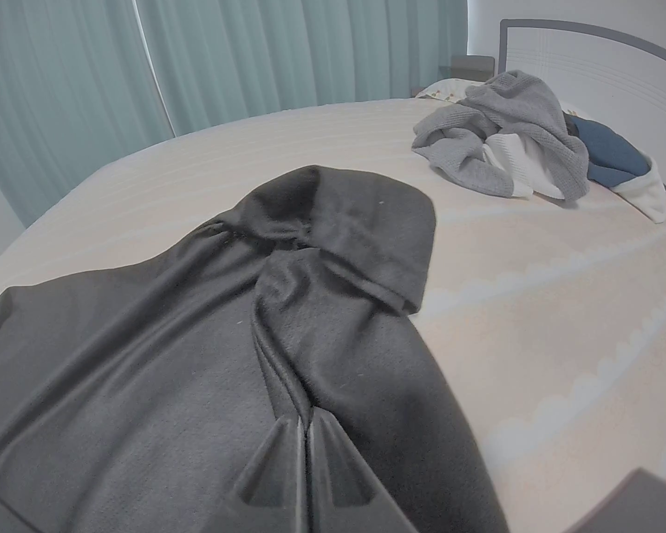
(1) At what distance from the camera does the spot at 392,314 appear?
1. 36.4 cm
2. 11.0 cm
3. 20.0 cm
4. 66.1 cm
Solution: 2
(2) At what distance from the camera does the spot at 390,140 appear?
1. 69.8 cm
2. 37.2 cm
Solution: 2
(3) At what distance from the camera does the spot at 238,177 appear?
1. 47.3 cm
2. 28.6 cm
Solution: 2
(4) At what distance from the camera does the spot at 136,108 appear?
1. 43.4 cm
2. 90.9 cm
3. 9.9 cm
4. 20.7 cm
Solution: 2
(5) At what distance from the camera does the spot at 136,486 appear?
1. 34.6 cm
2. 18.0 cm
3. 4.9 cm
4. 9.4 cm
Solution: 3
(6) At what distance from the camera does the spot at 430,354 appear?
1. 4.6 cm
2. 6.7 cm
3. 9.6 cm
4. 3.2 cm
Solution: 3
